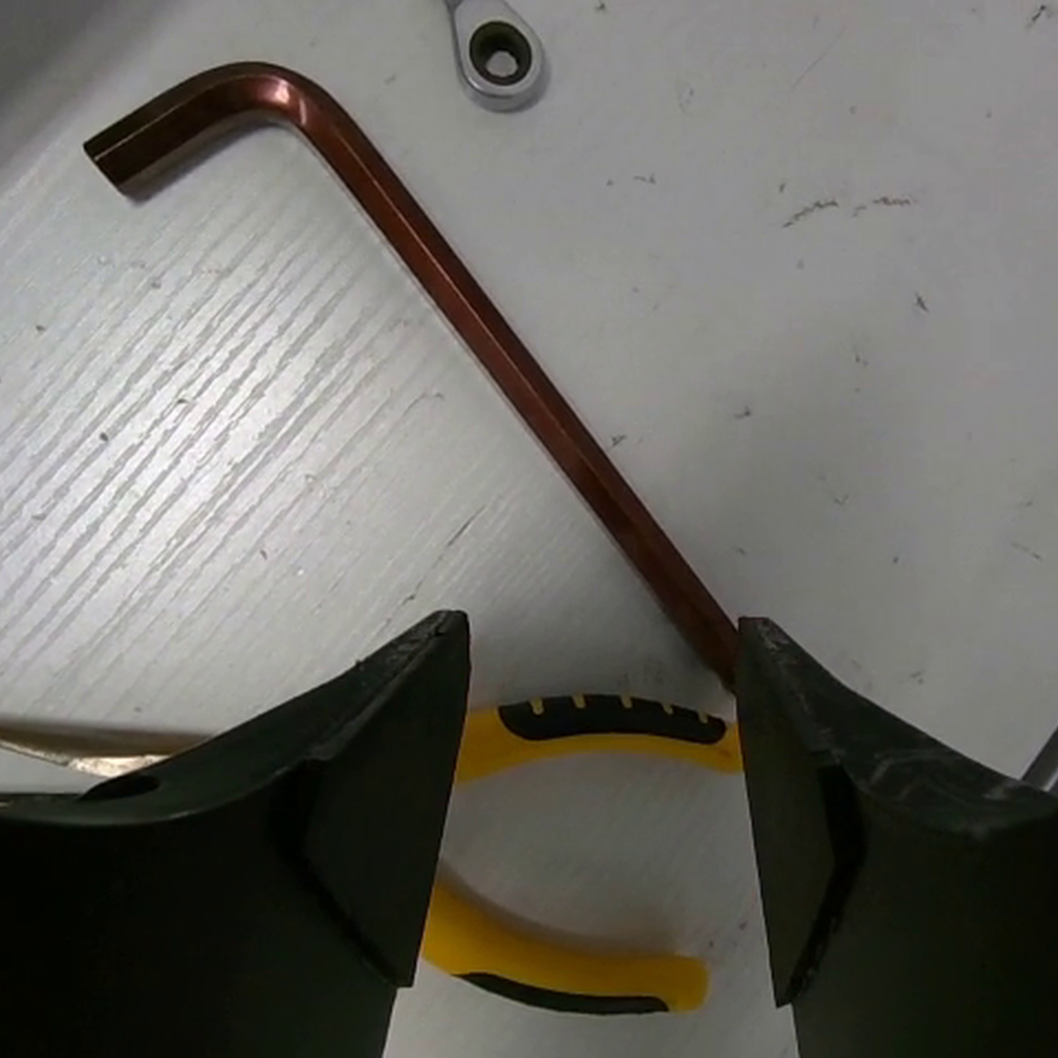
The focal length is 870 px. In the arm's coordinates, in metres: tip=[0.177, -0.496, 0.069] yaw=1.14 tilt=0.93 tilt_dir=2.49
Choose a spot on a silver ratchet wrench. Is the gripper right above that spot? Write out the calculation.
Silver ratchet wrench: at (501, 56)
Spot straight below the gripper: (546, 612)
Offset right in the image ≈ -0.012 m
Offset up in the image ≈ 0.123 m
Image right, in the arm's axes = (cos(yaw), sin(yaw)) = (cos(1.14), sin(1.14)) = (0.418, 0.909)
Image up, in the arm's axes = (-sin(yaw), cos(yaw)) = (-0.909, 0.418)
Move = offset right × image right + offset up × image up = -0.012 × (0.418, 0.909) + 0.123 × (-0.909, 0.418) = (-0.117, 0.041) m
Goal = tip + move = (0.177, -0.496) + (-0.117, 0.041) = (0.060, -0.455) m
Length of the move = √((-0.117)² + 0.041²) = 0.124 m
Lined up (within 0.02 m)? 0.124 ≥ 0.02, so no
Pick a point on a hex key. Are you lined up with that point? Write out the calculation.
Hex key: at (241, 93)
Spot straight below the gripper: (546, 612)
Offset right in the image ≈ -0.065 m
Offset up in the image ≈ 0.107 m
Image right, in the arm's axes = (cos(yaw), sin(yaw)) = (cos(1.14), sin(1.14)) = (0.418, 0.909)
Image up, in the arm's axes = (-sin(yaw), cos(yaw)) = (-0.909, 0.418)
Move = offset right × image right + offset up × image up = -0.065 × (0.418, 0.909) + 0.107 × (-0.909, 0.418) = (-0.124, -0.014) m
Goal = tip + move = (0.177, -0.496) + (-0.124, -0.014) = (0.053, -0.510) m
Length of the move = √((-0.124)² + (-0.014)²) = 0.125 m
Lined up (within 0.02 m)? 0.125 ≥ 0.02, so no
